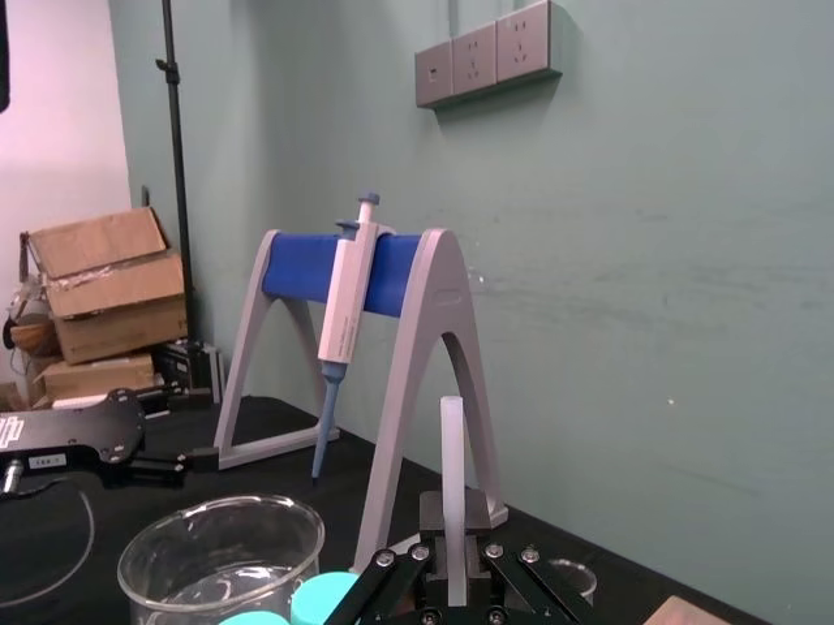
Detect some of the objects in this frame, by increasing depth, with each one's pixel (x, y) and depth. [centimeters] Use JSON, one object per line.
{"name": "cyan cap", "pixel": [316, 599], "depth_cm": 20.3}
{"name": "clear glass beaker", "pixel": [209, 563], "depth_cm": 28.4}
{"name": "clear glass beaker", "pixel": [580, 577], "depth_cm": 33.8}
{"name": "white pipette", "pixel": [355, 250], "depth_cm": 42.3}
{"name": "gray wall power socket", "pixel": [528, 41], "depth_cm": 68.7}
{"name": "gray wall power socket", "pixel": [473, 52], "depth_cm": 75.6}
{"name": "gray wall power socket", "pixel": [433, 65], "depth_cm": 81.8}
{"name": "cardboard box", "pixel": [61, 379], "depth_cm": 153.4}
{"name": "cardboard box", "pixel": [114, 284], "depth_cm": 158.7}

